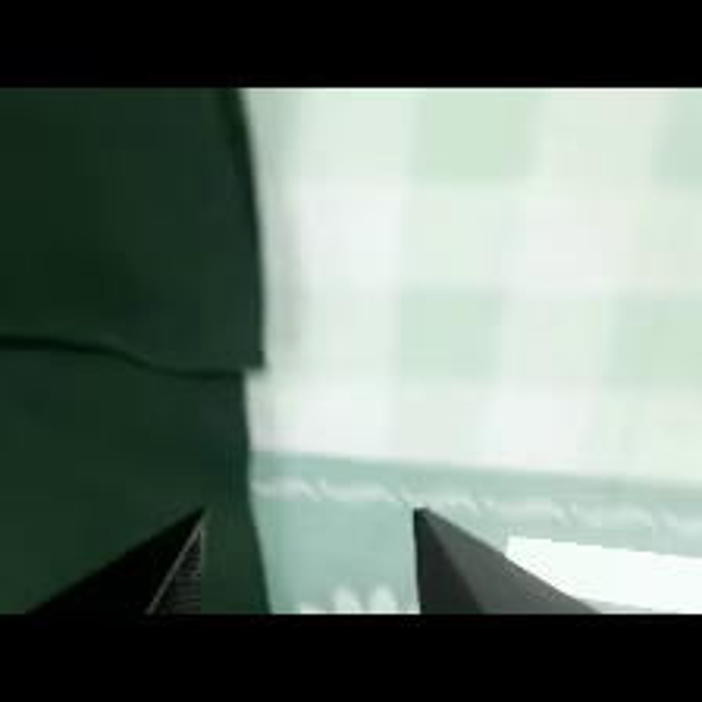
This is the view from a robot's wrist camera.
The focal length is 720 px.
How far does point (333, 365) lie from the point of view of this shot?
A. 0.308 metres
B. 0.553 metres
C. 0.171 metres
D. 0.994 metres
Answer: A.
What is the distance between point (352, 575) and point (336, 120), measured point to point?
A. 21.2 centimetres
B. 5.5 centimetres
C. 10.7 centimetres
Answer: A.
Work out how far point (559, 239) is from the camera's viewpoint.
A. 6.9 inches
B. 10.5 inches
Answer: B.
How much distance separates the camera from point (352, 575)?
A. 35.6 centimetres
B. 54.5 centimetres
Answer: A.
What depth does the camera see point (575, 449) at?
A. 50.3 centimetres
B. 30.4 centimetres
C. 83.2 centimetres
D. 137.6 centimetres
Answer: B.
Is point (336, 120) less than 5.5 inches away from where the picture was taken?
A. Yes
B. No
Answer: B.
